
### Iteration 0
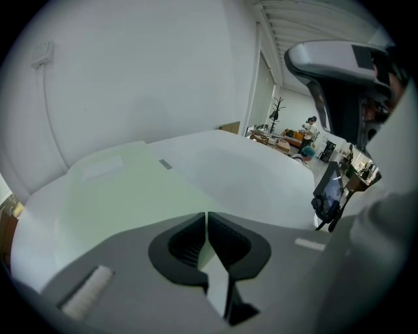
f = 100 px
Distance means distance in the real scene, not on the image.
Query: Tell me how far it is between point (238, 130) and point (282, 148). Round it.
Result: Around 1.82 m

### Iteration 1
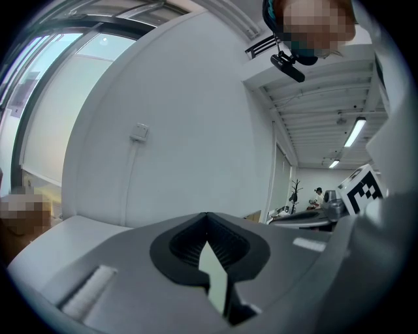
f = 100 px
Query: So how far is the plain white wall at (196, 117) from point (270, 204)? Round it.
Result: Around 2.67 m
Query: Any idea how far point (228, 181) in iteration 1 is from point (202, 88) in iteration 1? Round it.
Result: Around 0.83 m
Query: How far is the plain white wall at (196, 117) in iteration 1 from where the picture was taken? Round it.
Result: Around 0.65 m
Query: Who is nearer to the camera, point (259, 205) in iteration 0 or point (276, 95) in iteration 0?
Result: Point (259, 205) in iteration 0
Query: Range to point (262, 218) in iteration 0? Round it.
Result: Around 0.17 m
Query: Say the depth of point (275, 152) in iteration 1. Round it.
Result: Around 1.65 m
